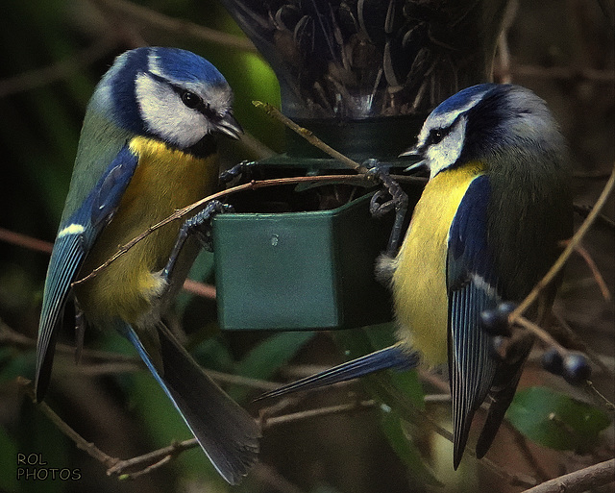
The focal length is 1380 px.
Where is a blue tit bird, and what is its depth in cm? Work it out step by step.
Location: (132, 197)
Edges: (135, 51), (224, 478)
Size in pixels = sqrt((224 - 135)^2 + (478 - 51)^2) = 436 px
True size ≈ 10.9 cm
Distance = focal length * true size / size in pixels = 1380 * 10.9 / 436 = 34.5 cm
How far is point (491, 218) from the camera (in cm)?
31.7
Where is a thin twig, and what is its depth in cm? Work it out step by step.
Location: (210, 198)
Edges: (72, 284), (355, 175)
Size in pixels = sqrt((355 - 72)^2 + (284 - 175)^2) = 303 px
True size ≈ 6.6 cm
Distance = focal length * true size / size in pixels = 1380 * 6.6 / 303 = 30.1 cm
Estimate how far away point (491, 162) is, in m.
0.323
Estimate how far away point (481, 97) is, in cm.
32.1
